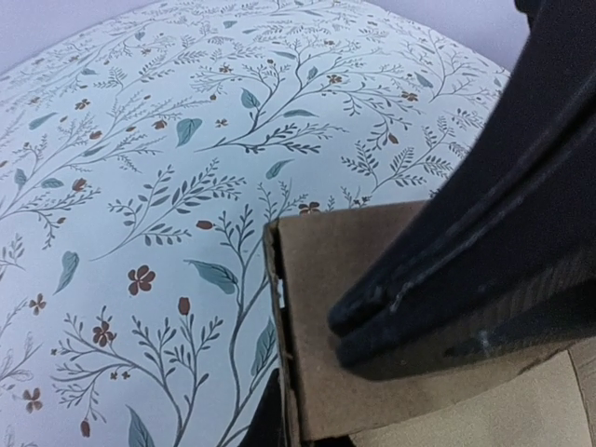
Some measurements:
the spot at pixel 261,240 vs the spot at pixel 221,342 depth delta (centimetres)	3.4
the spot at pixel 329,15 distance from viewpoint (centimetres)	40.1
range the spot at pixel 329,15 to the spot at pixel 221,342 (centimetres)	45.2
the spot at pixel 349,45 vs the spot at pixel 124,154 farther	spot at pixel 349,45
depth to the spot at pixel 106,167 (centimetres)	19.7
